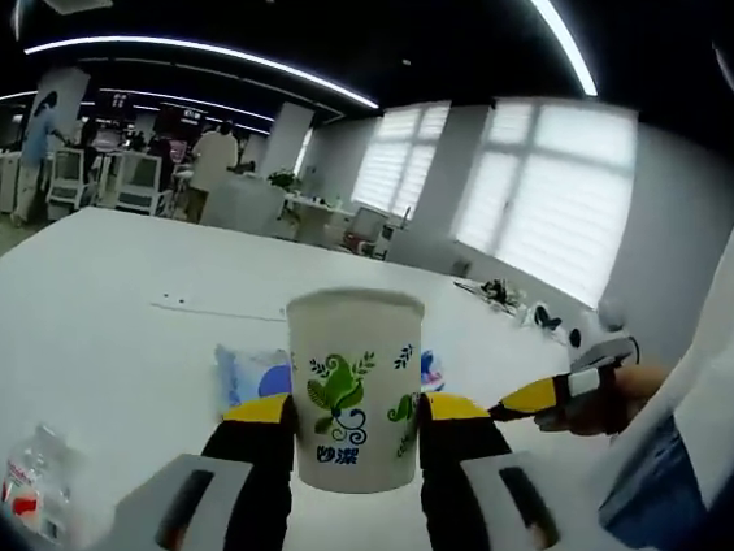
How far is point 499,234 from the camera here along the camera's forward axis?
91.97 inches

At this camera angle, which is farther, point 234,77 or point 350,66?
point 234,77

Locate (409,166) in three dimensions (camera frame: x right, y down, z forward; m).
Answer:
(0.592, -1.474, 3.499)

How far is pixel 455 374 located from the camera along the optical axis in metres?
0.498

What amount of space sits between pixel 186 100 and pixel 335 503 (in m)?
6.273

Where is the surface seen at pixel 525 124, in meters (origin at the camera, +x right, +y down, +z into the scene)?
(1.612, -1.512, 2.107)

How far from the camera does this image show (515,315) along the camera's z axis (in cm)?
119.7

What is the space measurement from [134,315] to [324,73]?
4.472 metres

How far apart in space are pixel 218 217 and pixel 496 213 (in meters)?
2.341

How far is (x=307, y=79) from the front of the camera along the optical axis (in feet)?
11.364

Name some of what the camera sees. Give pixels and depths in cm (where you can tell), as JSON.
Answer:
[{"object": "small water bottle", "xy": [31, 493]}, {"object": "white table", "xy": [87, 304]}, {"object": "white paper cup", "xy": [356, 389], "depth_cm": 9.0}, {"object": "thin strip", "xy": [212, 311], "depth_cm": 41.1}]

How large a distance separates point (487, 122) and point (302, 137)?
162.96 inches

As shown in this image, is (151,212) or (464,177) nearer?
(151,212)

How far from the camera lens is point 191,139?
7.872 ft

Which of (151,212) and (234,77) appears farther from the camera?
(234,77)

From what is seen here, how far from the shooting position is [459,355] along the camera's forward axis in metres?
0.586

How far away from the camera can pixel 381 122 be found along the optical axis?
13.930 ft

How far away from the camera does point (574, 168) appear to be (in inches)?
67.23
